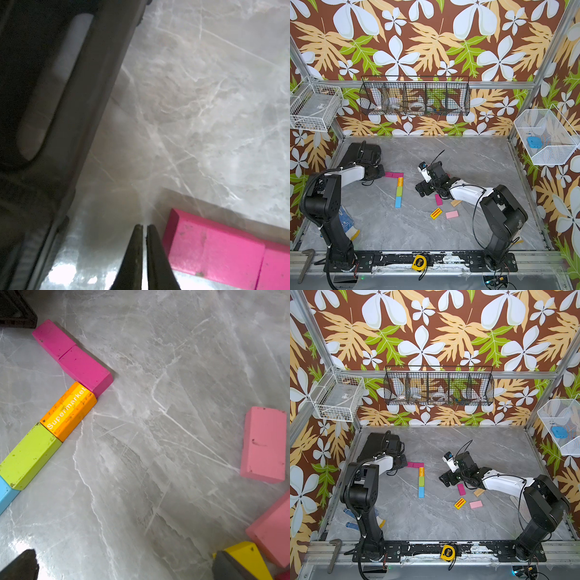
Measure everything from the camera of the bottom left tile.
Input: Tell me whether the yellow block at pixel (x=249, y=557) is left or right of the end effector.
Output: Right, judging by the image.
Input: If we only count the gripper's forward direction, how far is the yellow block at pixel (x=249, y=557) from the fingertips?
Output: 30 mm in the pointing direction.
